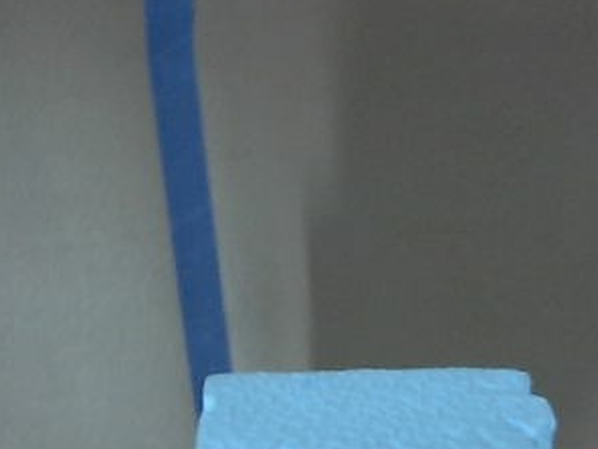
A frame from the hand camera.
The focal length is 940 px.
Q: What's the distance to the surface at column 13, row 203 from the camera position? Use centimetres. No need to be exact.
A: 21
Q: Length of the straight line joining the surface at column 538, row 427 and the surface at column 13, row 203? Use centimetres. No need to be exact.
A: 12
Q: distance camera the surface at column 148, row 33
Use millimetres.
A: 199
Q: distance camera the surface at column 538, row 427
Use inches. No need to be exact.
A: 6
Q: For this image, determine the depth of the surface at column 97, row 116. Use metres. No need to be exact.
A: 0.20
